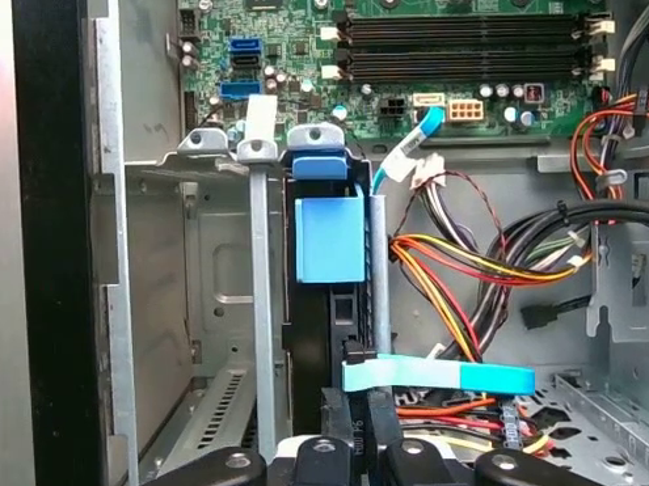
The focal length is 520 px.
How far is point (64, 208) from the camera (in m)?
0.141
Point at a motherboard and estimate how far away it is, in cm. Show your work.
Position in the image: (370, 9)
Edges: (180, 17), (606, 17)
Span in pixels = 606 - 180 = 426 px
True span ≈ 23.6 cm
Distance = focal length * true span / span in pixels = 520 * 23.6 / 426 = 28.8 cm
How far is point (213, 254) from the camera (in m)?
0.313
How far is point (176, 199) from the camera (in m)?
0.293
